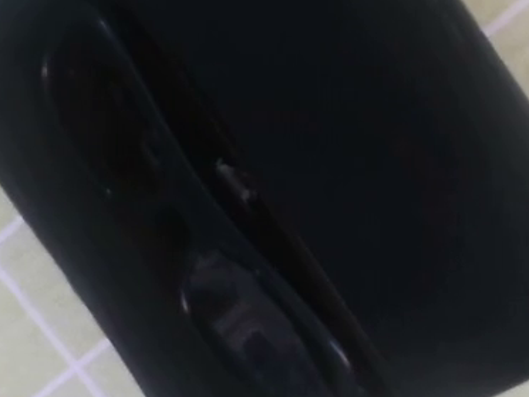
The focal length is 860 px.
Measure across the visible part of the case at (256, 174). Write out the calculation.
Physical size ≈ 13.2 cm
Endpoints: (79, 295), (477, 25)
Size in pixels = √((477 − 79)² + (295 − 25)²) = 481 px
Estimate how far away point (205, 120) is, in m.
0.23
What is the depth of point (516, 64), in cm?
25.0
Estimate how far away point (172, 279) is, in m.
0.24
